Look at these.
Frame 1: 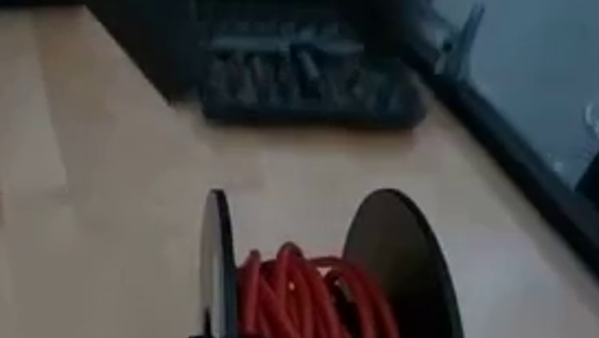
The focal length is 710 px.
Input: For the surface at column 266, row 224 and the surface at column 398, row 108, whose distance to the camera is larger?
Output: The surface at column 398, row 108.
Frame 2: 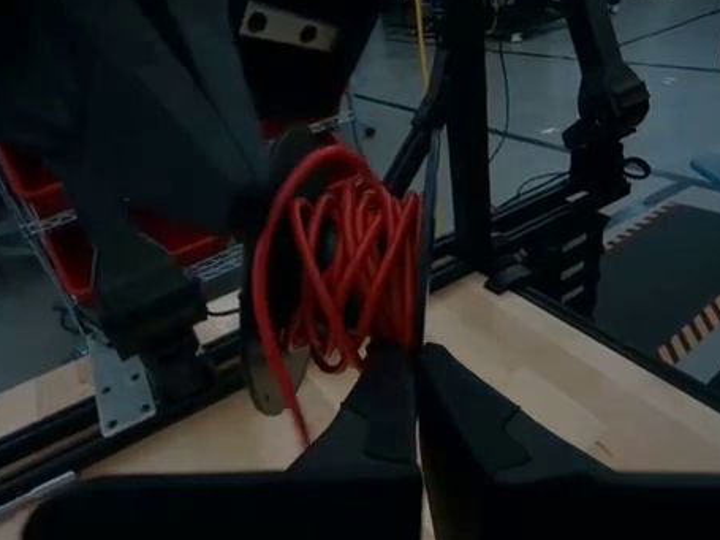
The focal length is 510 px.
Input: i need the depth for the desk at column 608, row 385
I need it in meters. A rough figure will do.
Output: 0.44 m.
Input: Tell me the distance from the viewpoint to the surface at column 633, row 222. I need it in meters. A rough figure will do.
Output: 2.04 m.
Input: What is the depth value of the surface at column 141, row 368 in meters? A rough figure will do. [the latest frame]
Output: 0.53 m.
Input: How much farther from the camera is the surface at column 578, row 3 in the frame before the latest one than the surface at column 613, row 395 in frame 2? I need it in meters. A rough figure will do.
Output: 2.44 m.
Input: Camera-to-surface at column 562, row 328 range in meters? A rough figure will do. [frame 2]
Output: 0.51 m.
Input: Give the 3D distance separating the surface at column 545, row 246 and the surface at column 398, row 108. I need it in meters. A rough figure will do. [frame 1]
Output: 0.14 m.
